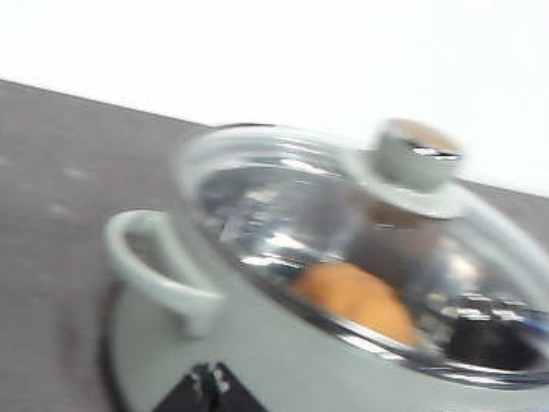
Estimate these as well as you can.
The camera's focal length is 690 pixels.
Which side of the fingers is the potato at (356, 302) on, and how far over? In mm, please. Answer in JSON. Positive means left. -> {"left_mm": -78}
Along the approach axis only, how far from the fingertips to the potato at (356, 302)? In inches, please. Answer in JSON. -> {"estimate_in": 8.6}
